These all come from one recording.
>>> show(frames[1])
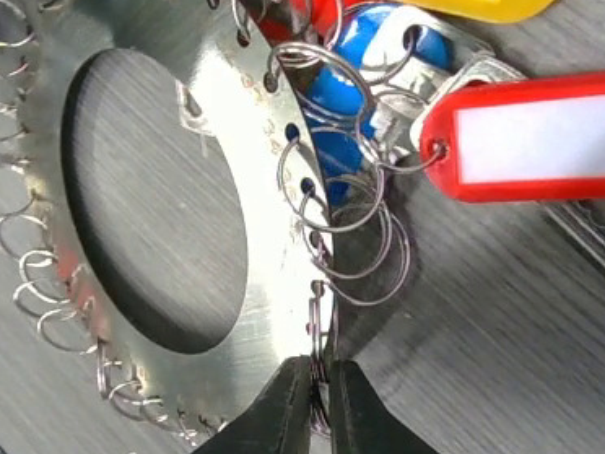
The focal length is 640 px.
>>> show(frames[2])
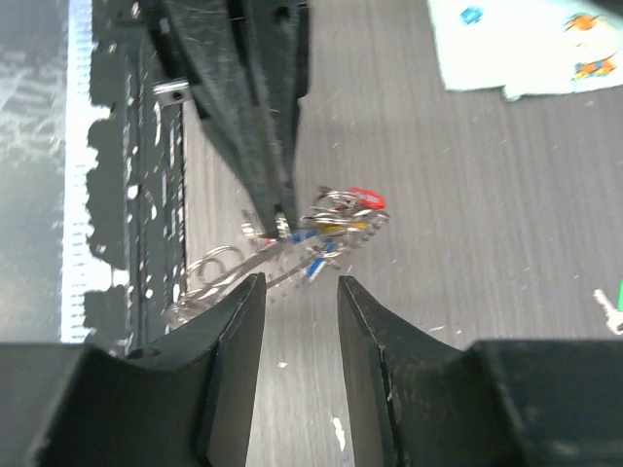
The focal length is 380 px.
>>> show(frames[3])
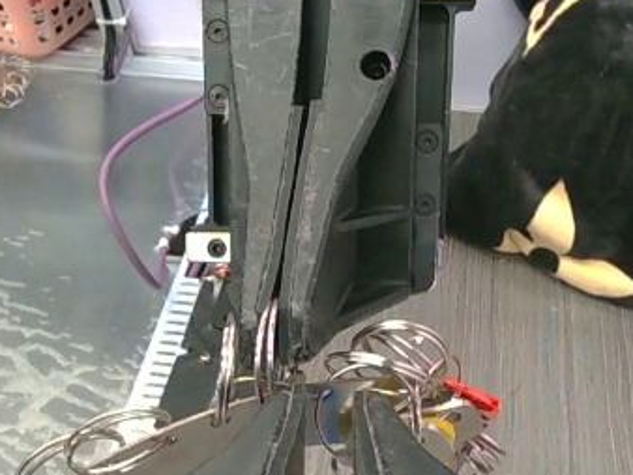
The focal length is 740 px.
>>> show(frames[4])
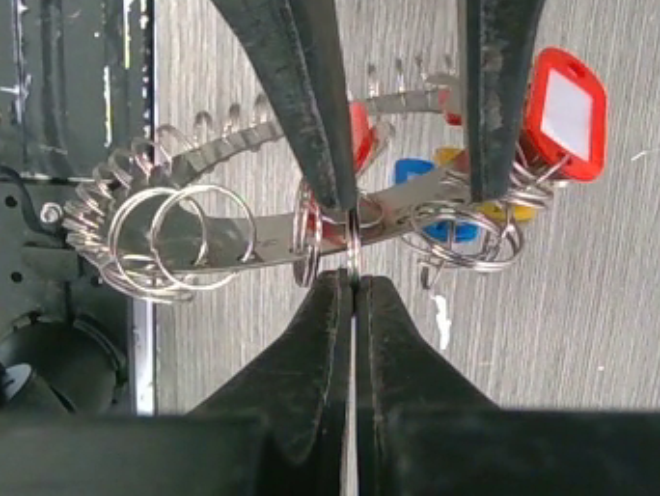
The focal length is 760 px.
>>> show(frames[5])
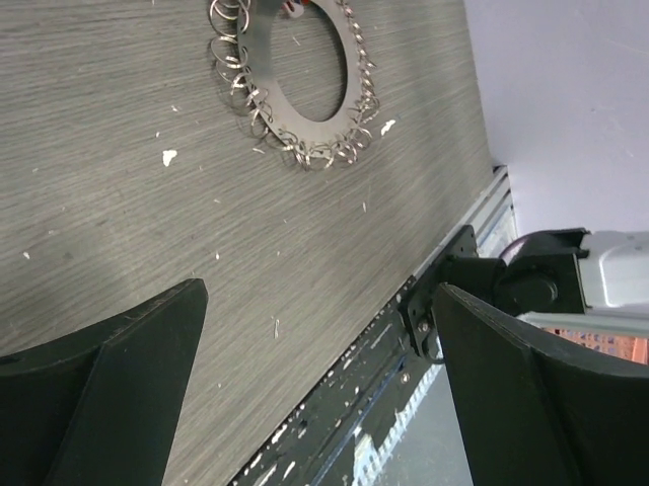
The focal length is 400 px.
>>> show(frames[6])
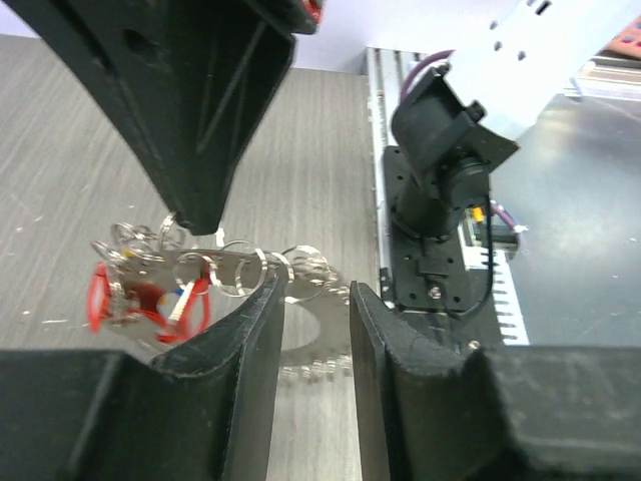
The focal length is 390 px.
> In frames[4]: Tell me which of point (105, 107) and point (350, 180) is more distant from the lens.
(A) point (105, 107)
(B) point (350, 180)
A
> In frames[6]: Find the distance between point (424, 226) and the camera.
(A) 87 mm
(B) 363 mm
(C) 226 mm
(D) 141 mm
B
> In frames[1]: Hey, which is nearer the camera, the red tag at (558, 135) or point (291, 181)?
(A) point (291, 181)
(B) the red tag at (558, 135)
B
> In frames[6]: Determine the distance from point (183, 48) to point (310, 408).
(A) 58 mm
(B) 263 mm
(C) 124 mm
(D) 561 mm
B
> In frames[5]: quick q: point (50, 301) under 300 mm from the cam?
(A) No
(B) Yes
B
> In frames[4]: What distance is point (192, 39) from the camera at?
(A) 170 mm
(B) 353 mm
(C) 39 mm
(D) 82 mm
B
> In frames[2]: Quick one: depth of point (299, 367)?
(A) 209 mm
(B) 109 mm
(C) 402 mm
C
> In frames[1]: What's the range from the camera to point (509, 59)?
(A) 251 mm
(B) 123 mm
B
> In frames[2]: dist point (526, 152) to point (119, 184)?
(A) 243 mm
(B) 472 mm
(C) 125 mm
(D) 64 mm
B
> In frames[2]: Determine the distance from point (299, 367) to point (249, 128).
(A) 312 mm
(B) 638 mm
A
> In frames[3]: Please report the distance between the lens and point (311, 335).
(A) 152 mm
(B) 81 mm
A
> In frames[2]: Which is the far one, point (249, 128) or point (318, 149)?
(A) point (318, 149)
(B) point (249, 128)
A
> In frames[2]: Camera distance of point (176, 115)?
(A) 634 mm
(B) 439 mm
B
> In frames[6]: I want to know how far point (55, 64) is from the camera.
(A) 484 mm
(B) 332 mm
A
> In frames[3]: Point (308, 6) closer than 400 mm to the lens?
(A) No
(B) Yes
B
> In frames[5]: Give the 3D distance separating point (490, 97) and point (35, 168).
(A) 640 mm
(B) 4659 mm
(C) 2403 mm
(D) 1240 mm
A
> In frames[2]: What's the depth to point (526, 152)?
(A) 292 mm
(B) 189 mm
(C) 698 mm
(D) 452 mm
D
